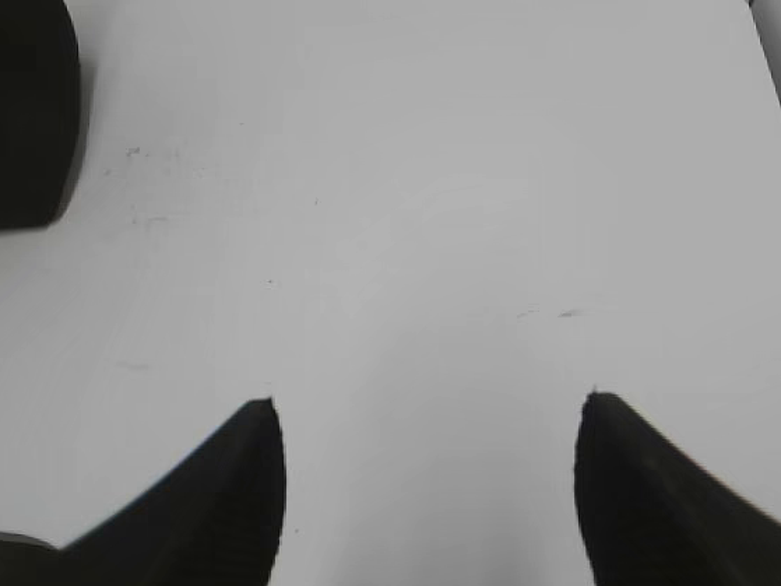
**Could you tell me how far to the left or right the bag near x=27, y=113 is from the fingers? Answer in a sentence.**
The side-to-side move that centers the gripper on the bag near x=27, y=113 is 0.202 meters to the left.

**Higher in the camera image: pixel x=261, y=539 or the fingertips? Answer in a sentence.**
The fingertips are higher in the camera image.

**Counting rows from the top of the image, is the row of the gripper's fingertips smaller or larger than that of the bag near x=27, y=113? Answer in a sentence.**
The row number is larger for the gripper's fingertips.

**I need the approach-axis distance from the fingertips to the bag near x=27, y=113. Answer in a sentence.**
Along the tool axis, the bag near x=27, y=113 sits beyond the tool tip by 0.267 meters.

